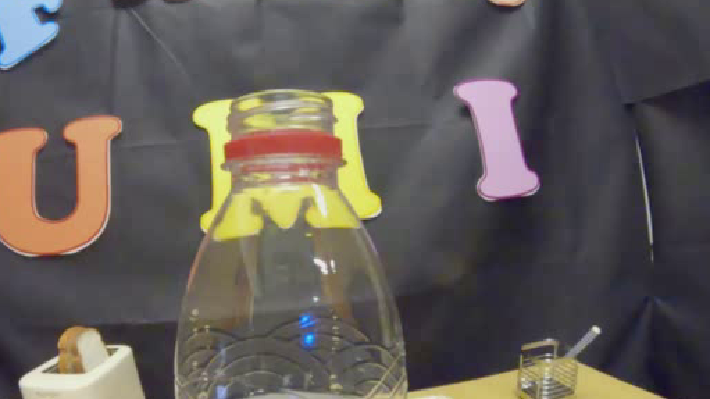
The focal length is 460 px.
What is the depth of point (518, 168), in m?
0.869
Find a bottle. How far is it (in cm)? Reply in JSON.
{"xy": [292, 348], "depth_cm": 9.3}
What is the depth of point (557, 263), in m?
0.865
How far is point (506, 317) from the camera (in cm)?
85.2
